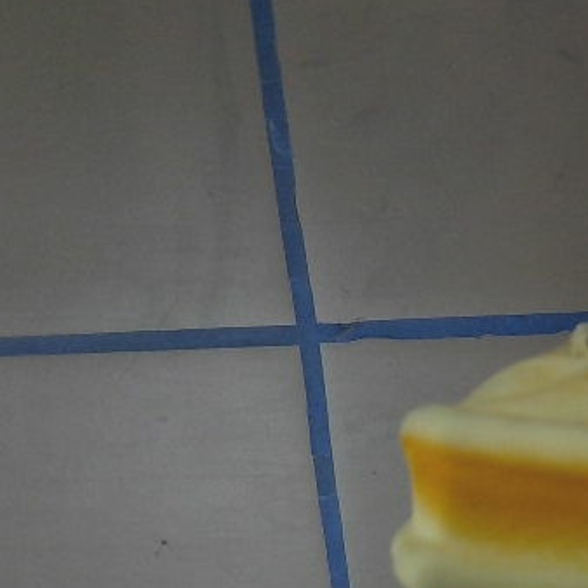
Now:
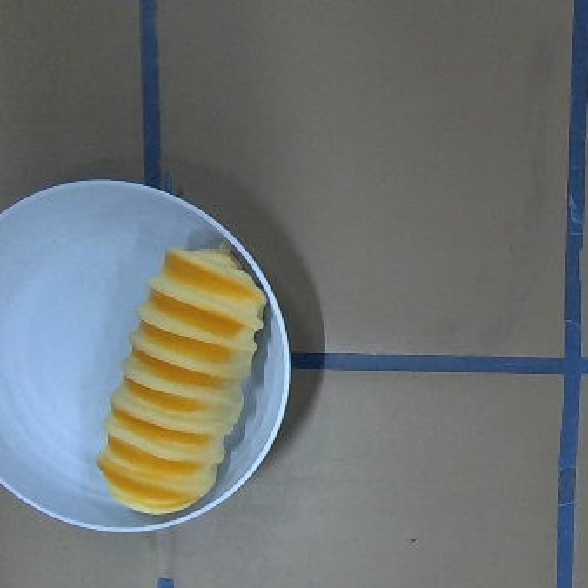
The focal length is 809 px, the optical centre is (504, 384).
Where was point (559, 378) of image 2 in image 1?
[293, 350]
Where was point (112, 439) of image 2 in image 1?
out of view
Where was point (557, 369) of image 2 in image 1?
[290, 339]
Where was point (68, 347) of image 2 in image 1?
out of view
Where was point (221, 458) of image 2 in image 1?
out of view
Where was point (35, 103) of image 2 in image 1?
out of view
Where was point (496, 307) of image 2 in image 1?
[205, 268]
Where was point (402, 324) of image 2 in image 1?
[102, 296]
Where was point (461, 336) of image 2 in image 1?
[172, 306]
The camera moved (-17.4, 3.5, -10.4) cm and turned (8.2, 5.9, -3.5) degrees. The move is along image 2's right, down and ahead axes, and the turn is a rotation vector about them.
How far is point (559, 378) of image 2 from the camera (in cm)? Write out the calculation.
In image 1: (293, 350)
Lens distortion: small
Corrected for the turn = (293, 350) rotated by (-8.2, -5.9, 3.5) degrees = (199, 451)
Parallax in x = 199 − 559 = -360 px
Pixels from centre = 199 − 504 = -305 px
Depth = (focal length × move right − pixels from centre × move ahead) ÷ parallax = (809 × (-17.4) − (-305) × (-10.4)) ÷ (-360) = (-14076.6 − 3172) ÷ (-360) = -17248.6 ÷ (-360) = 47.9 cm
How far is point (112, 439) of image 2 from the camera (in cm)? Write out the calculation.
In image 1: out of view, so can't triangulate
Depth by eye ≈ 45.0 cm
